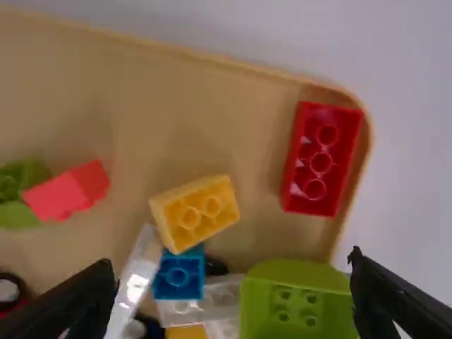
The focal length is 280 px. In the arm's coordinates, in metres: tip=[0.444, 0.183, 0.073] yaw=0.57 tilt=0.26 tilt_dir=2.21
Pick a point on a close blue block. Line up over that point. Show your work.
Close blue block: pixel (179, 275)
Where the gripper would land: (235, 199)
Error right in the image ~ -0.036 m
Error up in the image ~ -0.046 m
Image right, in the arm's axes = (cos(yaw), sin(yaw)) = (cos(0.57), sin(0.57)) = (0.842, 0.540)
Image up, in the arm's axes = (-sin(yaw), cos(yaw)) = (-0.540, 0.842)
Move = error right * image right + error up * image up = -0.036 * (0.842, 0.540) + (-0.046) * (-0.540, 0.842) = (-0.005, -0.058) m
Target = tip + move = (0.444, 0.183) + (-0.005, -0.058) = (0.439, 0.125) m
Distance to move = sqrt((-0.005)**2 + (-0.058)**2) = 0.058 m
Lined up to begin with (within 0.02 m)? 0.058 >= 0.02, so no
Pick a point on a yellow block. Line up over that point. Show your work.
Yellow block: pixel (194, 211)
Where the gripper would land: (235, 199)
Error right in the image ~ -0.025 m
Error up in the image ~ -0.003 m
Image right, in the arm's axes = (cos(yaw), sin(yaw)) = (cos(0.57), sin(0.57)) = (0.842, 0.540)
Image up, in the arm's axes = (-sin(yaw), cos(yaw)) = (-0.540, 0.842)
Move = error right * image right + error up * image up = -0.025 * (0.842, 0.540) + (-0.003) * (-0.540, 0.842) = (-0.019, -0.016) m
Target = tip + move = (0.444, 0.183) + (-0.019, -0.016) = (0.425, 0.167) m
Distance to move = sqrt((-0.019)**2 + (-0.016)**2) = 0.025 m
Lined up to begin with (within 0.02 m)? 0.025 >= 0.02, so no
